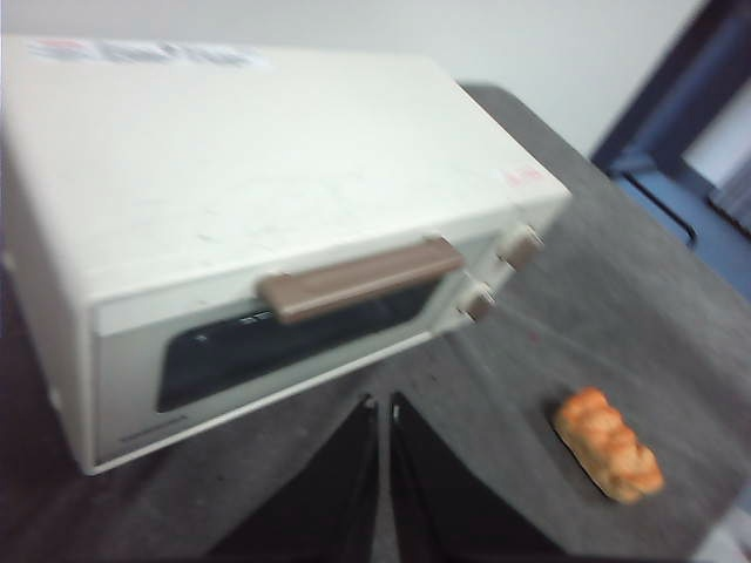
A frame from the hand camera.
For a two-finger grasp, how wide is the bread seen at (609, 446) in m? 0.059m
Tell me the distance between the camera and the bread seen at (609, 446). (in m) 0.484m
